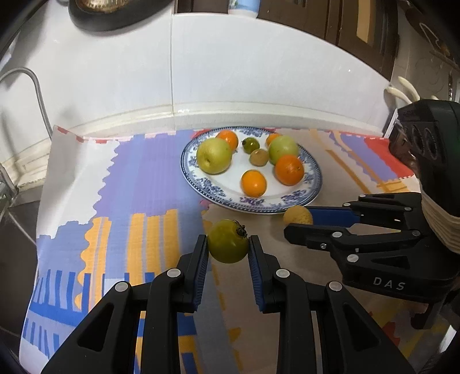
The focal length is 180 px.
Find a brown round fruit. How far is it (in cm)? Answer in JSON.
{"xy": [259, 156], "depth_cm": 25.2}
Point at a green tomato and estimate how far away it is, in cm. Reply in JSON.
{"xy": [227, 238], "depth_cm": 10.6}
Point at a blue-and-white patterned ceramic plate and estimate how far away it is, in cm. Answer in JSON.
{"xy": [221, 188], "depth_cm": 21.6}
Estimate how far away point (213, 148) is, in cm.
21.7
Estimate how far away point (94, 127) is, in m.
0.263
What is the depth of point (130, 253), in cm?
15.5
